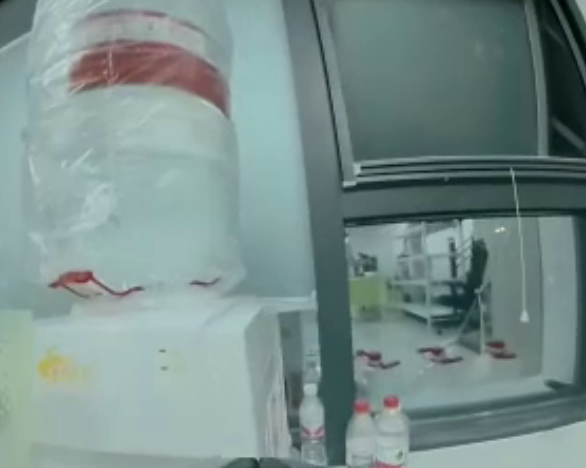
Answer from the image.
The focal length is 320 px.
(1) What's the depth to the spot at pixel (123, 308) (inches)? Just the number.
Solution: 11.4
(2) Taking depth into account, what's the distance between the spot at pixel (317, 262) and the spot at pixel (123, 308) (inches)? Just the number.
Solution: 20.9
(3) Camera-to-spot at pixel (483, 89) range (inches)? Just the number.
Solution: 38.4
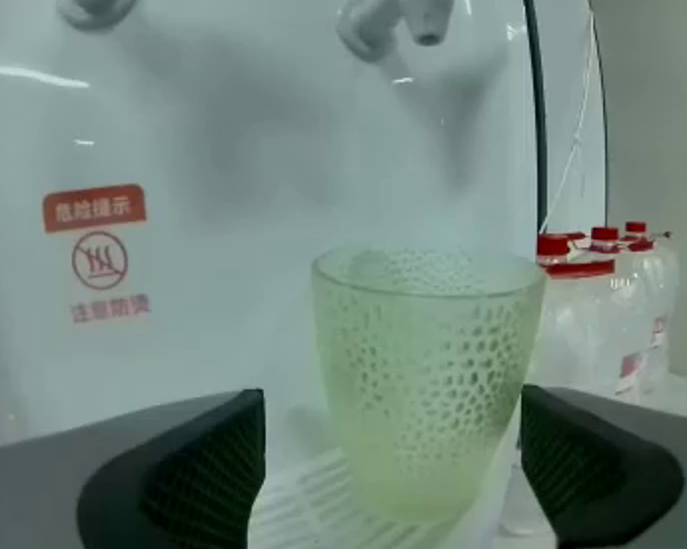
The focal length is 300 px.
(4) What's the depth to the spot at pixel (546, 222) (inches)? Just the number.
Solution: 40.3
(5) Taking depth into account, what's the distance between the spot at pixel (570, 170) and the spot at pixel (572, 132) (inches)? Just the number.
Solution: 6.0
(6) Camera-to-spot at pixel (570, 170) range (inches)? Just the number.
Solution: 34.8
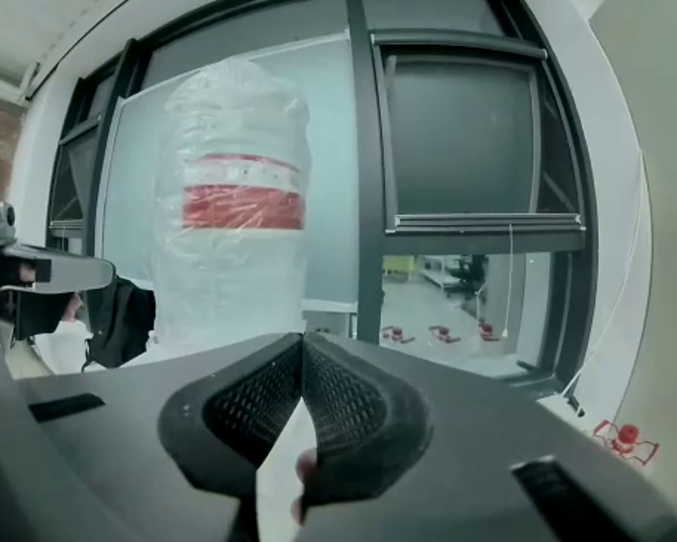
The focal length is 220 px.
(7) What's the depth to the spot at pixel (347, 105) (inches)? Just the number.
Solution: 30.3
(8) Taking depth into account, what's the distance between the spot at pixel (139, 148) and the spot at pixel (388, 212) (inches)? Just the number.
Solution: 57.3
(9) Camera-to-spot at pixel (291, 295) range (inches)? Just the number.
Solution: 13.1
